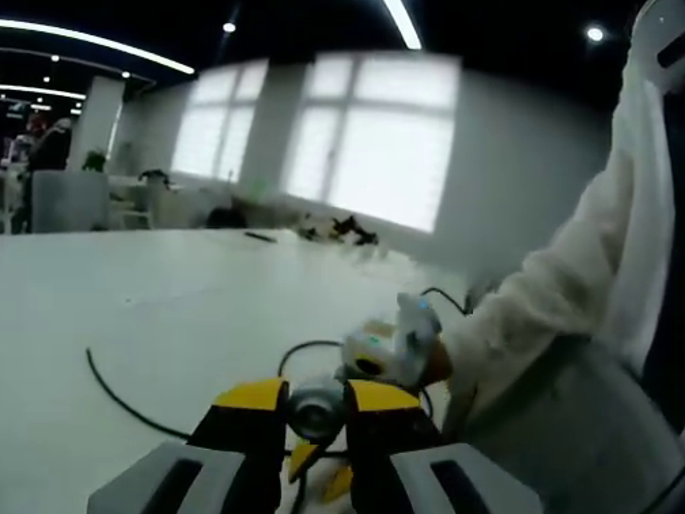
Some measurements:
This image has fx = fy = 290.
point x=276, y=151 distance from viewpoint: 2965 mm.
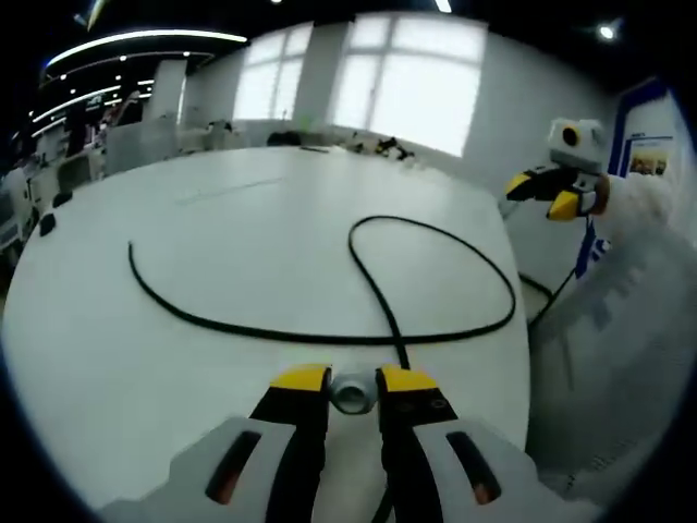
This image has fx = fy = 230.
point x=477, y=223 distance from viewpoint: 581 mm.
